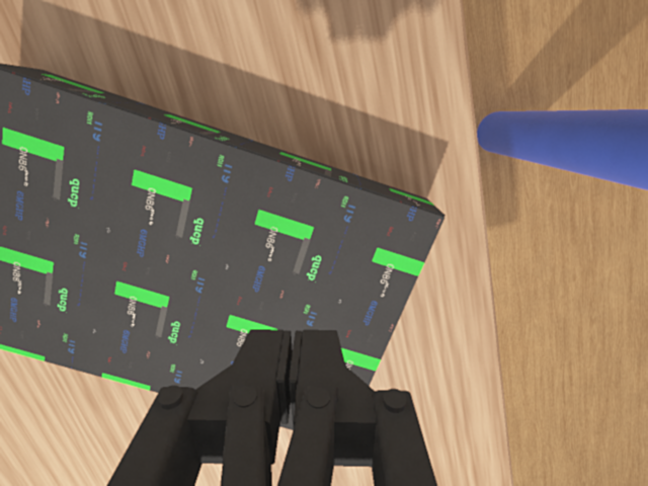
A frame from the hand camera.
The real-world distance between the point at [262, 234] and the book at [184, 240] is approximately 4 centimetres.
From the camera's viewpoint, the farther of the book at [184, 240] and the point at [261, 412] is the book at [184, 240].
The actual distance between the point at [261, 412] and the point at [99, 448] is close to 26 centimetres.
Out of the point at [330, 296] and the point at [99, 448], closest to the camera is the point at [330, 296].
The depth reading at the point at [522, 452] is 117 centimetres.
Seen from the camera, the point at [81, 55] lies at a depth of 18 centimetres.
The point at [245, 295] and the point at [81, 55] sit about 14 centimetres from each other.
